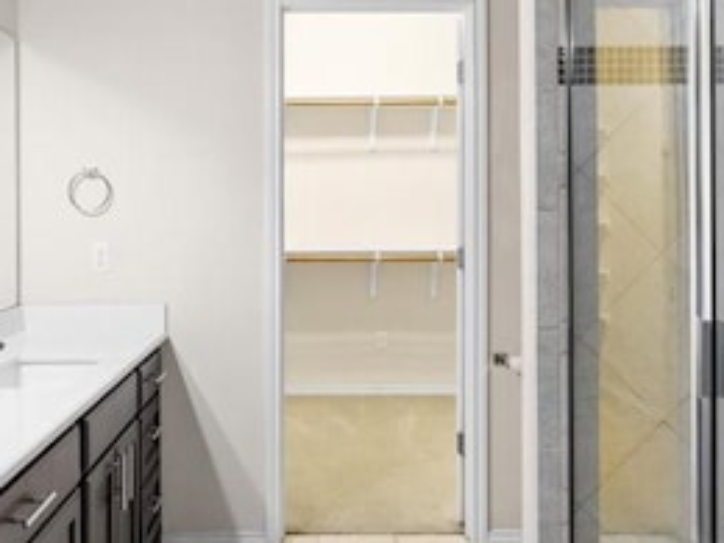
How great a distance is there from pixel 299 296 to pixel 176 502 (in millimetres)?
2724

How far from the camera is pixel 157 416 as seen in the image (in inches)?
130

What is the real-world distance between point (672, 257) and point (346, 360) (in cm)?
444

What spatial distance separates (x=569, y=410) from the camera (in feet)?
7.72

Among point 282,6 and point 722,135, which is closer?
point 722,135

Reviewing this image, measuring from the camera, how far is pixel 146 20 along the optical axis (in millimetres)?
3324

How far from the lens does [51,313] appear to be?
10.9ft

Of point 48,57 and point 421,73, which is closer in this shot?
point 48,57

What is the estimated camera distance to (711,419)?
5.34ft

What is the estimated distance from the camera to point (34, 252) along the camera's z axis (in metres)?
3.34

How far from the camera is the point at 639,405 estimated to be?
1952 millimetres

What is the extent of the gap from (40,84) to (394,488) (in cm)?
233

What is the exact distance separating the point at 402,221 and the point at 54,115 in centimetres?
302

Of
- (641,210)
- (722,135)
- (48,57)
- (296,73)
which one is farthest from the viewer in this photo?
(296,73)

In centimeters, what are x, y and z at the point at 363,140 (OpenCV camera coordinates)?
(0, -86, 591)

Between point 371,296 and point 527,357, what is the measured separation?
3.64 m

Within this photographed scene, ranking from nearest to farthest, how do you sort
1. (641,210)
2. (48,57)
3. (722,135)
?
(722,135)
(641,210)
(48,57)

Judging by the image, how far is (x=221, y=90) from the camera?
11.0ft

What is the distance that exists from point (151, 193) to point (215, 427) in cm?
92

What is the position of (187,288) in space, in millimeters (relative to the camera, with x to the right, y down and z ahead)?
(-664, 60, 3392)

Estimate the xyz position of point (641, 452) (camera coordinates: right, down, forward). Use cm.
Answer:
(57, 37, 195)

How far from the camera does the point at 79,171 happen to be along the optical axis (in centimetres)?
333

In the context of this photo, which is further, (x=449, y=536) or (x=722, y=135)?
(x=449, y=536)
